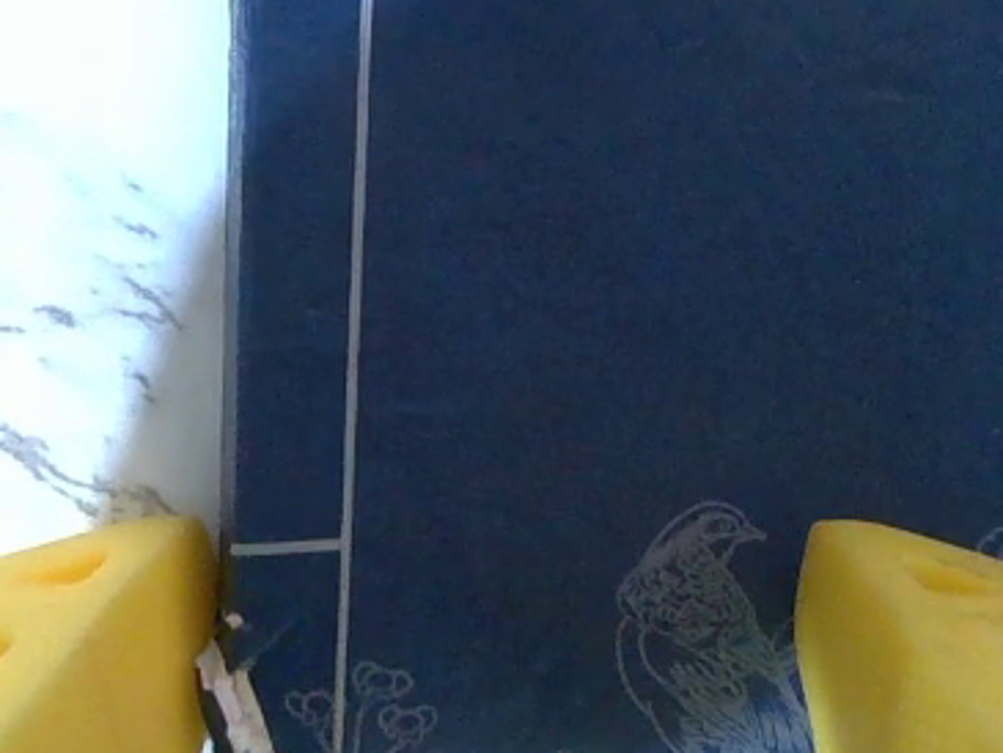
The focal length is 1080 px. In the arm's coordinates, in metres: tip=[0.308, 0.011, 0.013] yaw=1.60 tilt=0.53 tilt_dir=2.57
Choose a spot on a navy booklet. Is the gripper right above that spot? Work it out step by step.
Navy booklet: pixel (809, 12)
Going straight down, the gripper lands at: (507, 575)
Error right in the image: about 0.022 m
Error up in the image: about 0.049 m
Image right, in the arm's axes = (cos(yaw), sin(yaw)) = (cos(1.60), sin(1.60)) = (-0.029, 1.000)
Image up, in the arm's axes = (-sin(yaw), cos(yaw)) = (-1.000, -0.029)
Move = error right * image right + error up * image up = 0.022 * (-0.029, 1.000) + 0.049 * (-1.000, -0.029) = (-0.050, 0.021) m
Target = tip + move = (0.308, 0.011) + (-0.050, 0.021) = (0.258, 0.032) m
Length of the move = sqrt((-0.050)^2 + 0.021^2) = 0.054 m
Lined up (within 0.02 m)? 0.054 >= 0.02, so no
